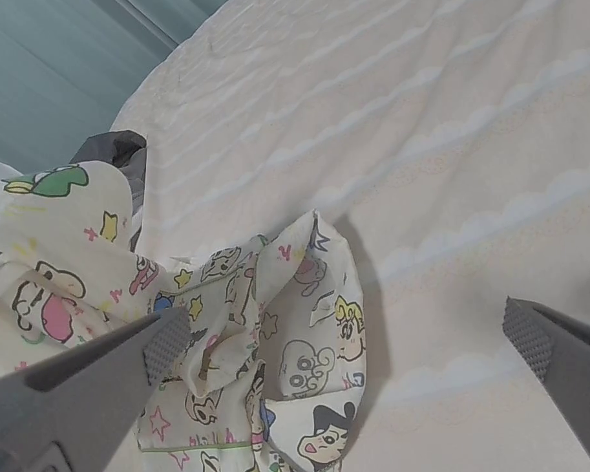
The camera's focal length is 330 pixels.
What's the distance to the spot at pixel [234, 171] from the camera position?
404 millimeters.

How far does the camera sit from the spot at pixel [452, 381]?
169 millimeters.

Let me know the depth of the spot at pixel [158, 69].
1231 millimeters.

